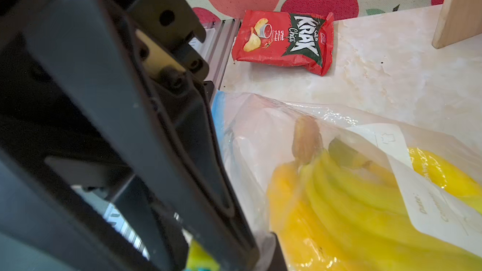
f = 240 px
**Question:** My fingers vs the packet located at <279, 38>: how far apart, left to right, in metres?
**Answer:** right 0.033 m

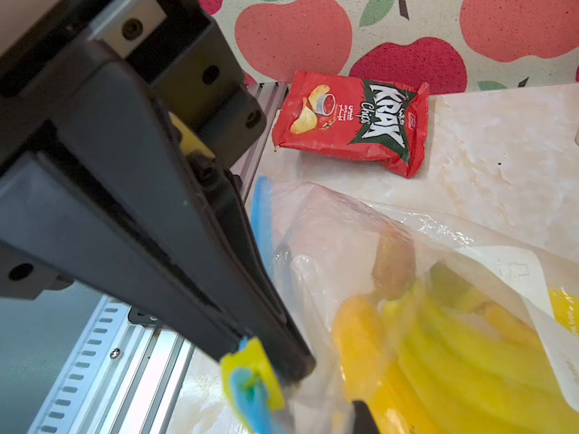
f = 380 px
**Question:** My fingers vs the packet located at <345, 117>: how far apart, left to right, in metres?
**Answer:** right 0.034 m

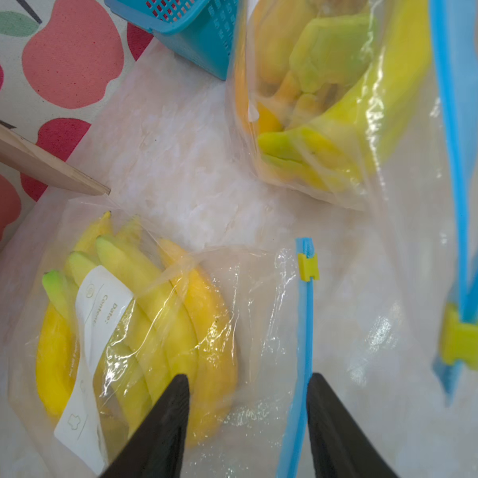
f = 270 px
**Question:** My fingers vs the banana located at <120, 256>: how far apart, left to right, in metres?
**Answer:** left 0.116 m

